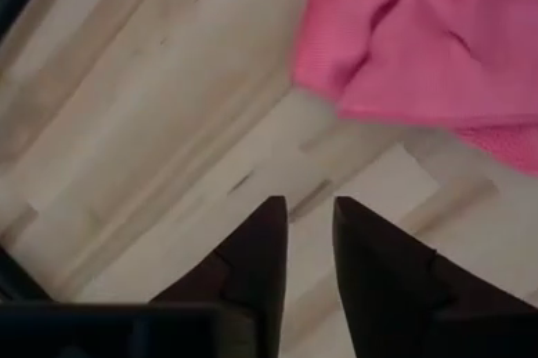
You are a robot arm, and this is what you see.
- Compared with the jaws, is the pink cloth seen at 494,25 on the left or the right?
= right
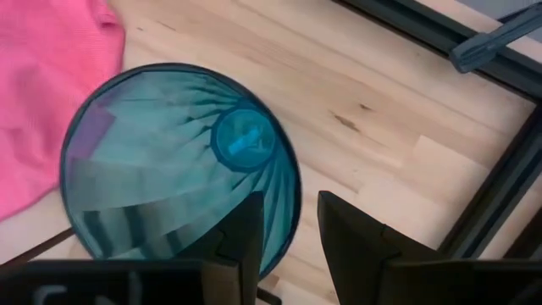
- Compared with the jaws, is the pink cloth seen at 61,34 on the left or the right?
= left
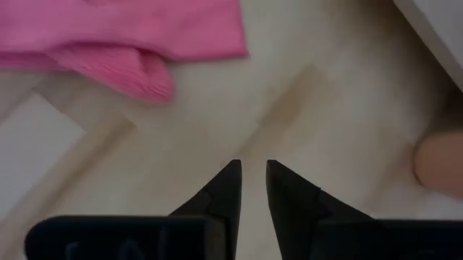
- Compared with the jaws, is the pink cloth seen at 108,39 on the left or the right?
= left
